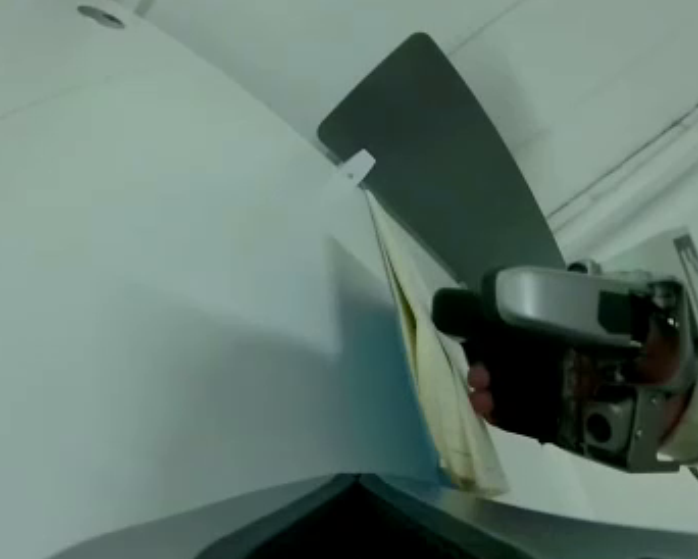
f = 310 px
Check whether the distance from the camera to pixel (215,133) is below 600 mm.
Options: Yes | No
Yes
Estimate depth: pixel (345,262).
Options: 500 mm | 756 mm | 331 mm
331 mm
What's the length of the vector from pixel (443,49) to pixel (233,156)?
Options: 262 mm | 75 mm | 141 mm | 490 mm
490 mm
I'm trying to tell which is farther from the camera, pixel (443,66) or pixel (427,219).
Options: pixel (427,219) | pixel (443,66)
pixel (427,219)
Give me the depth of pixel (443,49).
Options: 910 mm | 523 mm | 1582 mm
523 mm
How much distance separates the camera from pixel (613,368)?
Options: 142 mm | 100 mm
142 mm
